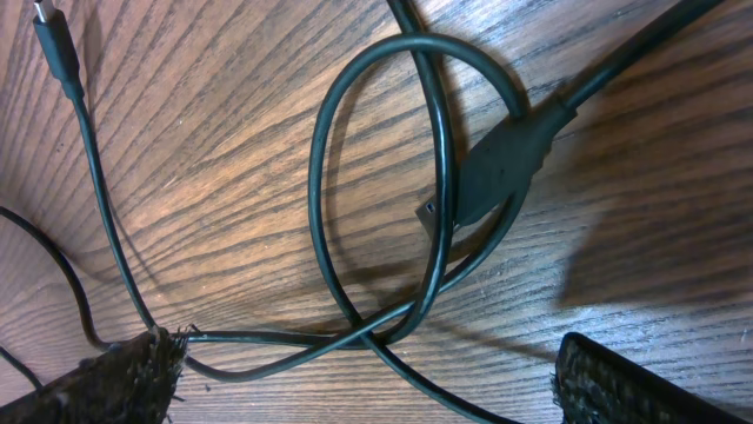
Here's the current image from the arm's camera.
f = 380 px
Lining my fingers up with the black plug @ (51, 24) takes a sideways move of 11 centimetres to the left.
The fingertips would come level with the black plug @ (51, 24) after a forward move of 8 centimetres.
Per the wrist feed, pointing the jaws at the black plug @ (51, 24) needs a move up.
